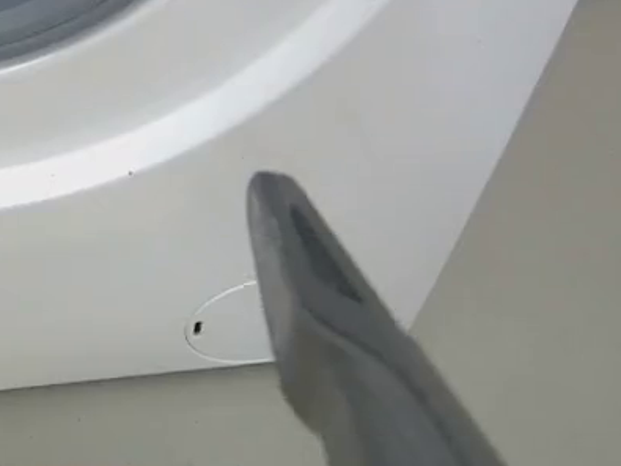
### At what distance from the camera does the surface at (35, 292) appear? Answer in inches. Just the number.
17.4

### how much behind the surface at (96, 447) is the surface at (577, 84)
Answer in inches. Just the number.
13.7

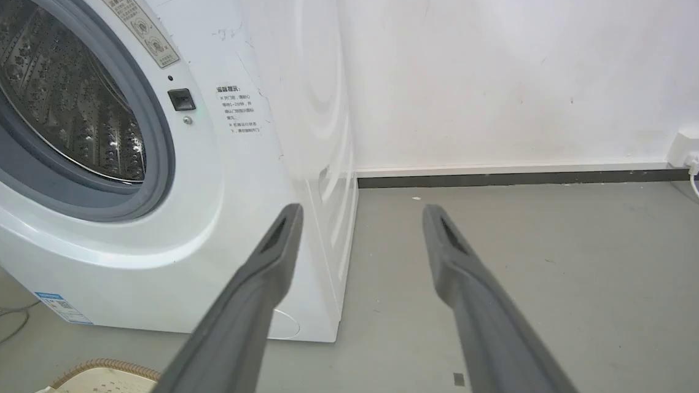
### At what distance from the camera does the surface at (326, 314) appear? Answer in inches. Just the number.
19.4

### how much behind the surface at (309, 267) is the surface at (688, 271)
Answer in inches. Just the number.
6.4

